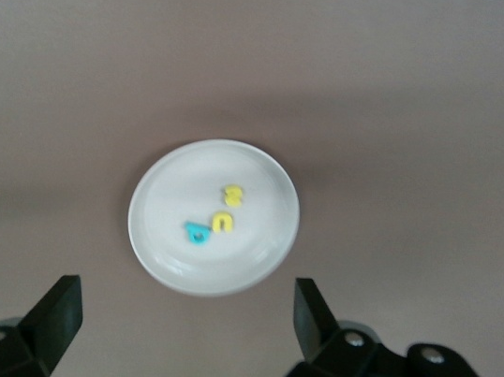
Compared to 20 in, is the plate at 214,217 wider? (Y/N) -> N
